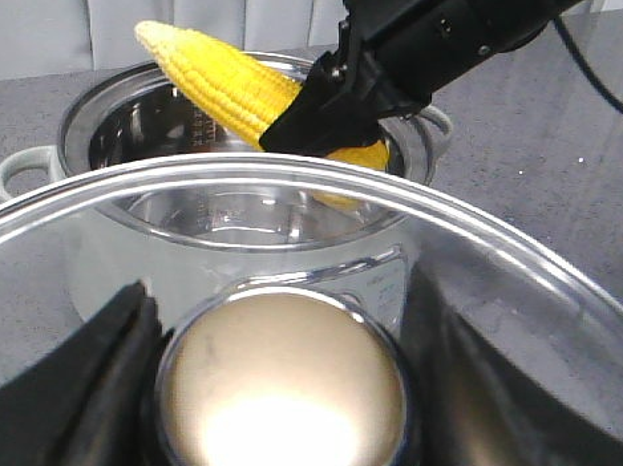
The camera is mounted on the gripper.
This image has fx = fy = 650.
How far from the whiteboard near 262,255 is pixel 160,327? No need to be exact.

I don't see the whiteboard anywhere in the frame.

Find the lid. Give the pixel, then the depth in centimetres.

267,302, 11cm

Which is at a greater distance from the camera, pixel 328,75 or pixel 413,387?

Pixel 328,75.

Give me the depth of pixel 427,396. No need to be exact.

10cm from the camera.

